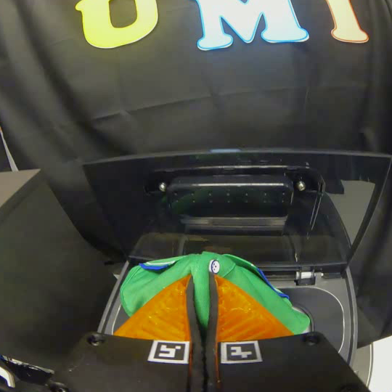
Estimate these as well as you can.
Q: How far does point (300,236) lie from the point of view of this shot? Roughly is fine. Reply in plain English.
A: Point (300,236) is at a depth of 0.29 m.
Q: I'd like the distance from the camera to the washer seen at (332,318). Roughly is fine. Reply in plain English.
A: The washer seen at (332,318) appears at a camera distance of 0.29 m.
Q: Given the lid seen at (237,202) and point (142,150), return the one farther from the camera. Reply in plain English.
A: Given the lid seen at (237,202) and point (142,150), the farther one from the lens is point (142,150).
